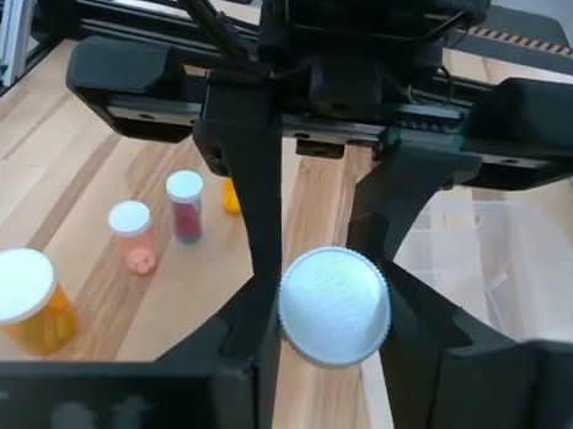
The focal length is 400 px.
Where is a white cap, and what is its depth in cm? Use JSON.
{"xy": [332, 305], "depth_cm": 8.6}
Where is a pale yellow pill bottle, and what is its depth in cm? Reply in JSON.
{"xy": [17, 301], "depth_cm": 21.5}
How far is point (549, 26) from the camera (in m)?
2.905
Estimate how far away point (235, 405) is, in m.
0.056
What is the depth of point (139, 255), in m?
0.287
